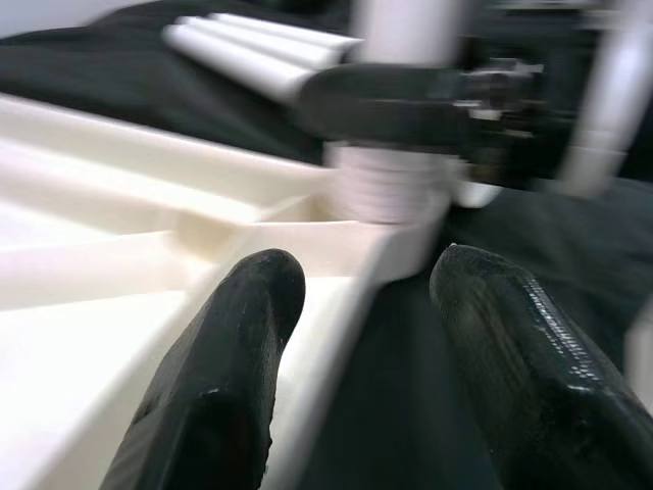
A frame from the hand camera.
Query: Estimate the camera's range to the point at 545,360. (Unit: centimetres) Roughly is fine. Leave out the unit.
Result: 6
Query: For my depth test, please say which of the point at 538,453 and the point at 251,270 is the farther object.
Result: point at 251,270
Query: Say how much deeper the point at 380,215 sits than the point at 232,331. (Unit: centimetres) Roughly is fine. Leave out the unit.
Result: 12
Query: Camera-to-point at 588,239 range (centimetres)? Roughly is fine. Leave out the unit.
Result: 25
